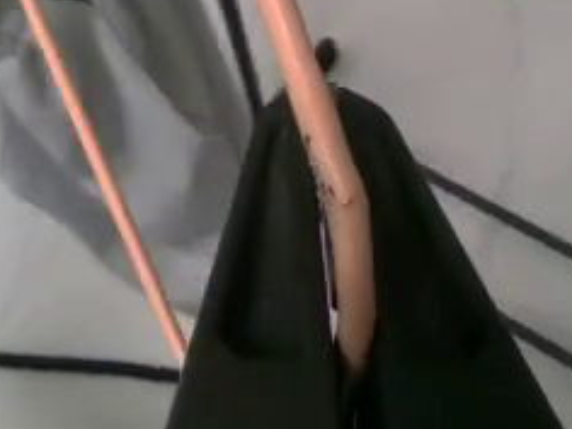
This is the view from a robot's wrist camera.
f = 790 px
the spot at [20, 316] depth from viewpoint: 121.4 cm
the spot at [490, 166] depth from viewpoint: 123.6 cm
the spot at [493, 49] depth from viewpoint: 131.3 cm
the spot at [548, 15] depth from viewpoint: 132.6 cm
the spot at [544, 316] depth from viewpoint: 113.9 cm
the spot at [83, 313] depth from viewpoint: 121.0 cm
